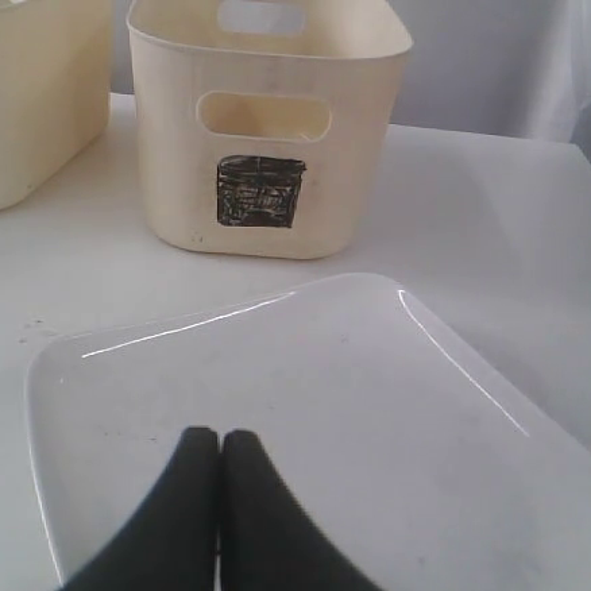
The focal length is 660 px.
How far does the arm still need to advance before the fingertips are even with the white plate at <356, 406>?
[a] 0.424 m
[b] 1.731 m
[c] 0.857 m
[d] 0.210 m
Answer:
d
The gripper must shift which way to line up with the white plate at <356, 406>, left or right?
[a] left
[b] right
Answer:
b
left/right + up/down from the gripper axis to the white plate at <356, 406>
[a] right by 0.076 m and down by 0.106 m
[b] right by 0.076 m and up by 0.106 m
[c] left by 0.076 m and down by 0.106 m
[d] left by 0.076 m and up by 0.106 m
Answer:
a
